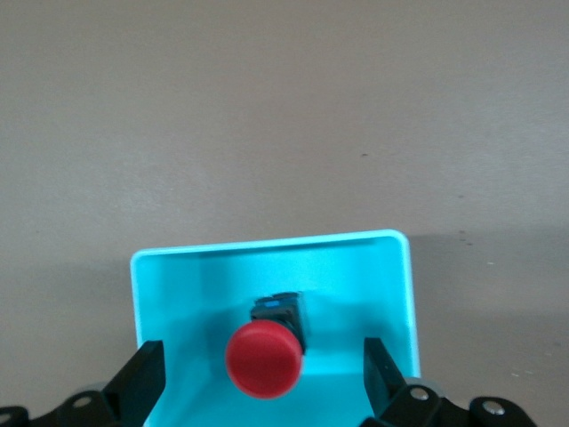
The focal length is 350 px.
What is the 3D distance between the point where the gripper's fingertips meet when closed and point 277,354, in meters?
0.007

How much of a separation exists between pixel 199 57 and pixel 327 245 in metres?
0.165

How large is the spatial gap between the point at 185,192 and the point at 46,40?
16.7 cm

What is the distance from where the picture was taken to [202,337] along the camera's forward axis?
0.765ft

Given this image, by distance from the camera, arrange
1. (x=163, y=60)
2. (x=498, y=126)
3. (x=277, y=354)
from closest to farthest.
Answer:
(x=277, y=354) < (x=498, y=126) < (x=163, y=60)

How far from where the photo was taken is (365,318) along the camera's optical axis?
0.229 metres

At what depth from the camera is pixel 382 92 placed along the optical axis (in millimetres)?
233

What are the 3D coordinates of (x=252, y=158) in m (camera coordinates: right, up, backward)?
(-0.025, 0.042, -0.245)

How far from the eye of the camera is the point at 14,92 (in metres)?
0.272

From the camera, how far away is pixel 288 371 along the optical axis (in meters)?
0.161

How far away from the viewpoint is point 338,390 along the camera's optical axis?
21.5cm

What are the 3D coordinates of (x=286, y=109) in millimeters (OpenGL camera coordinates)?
(0, 76, -242)

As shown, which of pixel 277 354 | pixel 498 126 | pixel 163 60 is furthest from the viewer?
pixel 163 60

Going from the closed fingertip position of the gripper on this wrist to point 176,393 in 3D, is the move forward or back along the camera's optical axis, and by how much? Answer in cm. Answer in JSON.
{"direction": "forward", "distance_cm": 3.9}

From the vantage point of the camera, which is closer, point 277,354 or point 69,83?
point 277,354

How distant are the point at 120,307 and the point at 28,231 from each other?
9.8cm

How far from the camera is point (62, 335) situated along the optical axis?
26.6 cm

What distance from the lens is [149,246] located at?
0.840ft

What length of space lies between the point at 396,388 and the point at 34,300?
28.3 centimetres

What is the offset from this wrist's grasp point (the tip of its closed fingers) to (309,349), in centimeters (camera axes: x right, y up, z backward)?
(2.6, -2.8, -7.2)

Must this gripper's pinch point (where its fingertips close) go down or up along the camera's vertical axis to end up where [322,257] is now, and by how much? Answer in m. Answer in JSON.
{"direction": "up", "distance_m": 0.035}

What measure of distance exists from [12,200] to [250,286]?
205 millimetres

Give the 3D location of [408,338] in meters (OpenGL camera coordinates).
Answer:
(0.058, -0.058, -0.165)

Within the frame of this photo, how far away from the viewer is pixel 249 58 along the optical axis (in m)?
0.246

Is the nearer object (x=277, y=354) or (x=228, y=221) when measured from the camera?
(x=277, y=354)

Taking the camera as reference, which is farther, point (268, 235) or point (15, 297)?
point (15, 297)

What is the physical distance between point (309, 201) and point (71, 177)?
0.186 meters
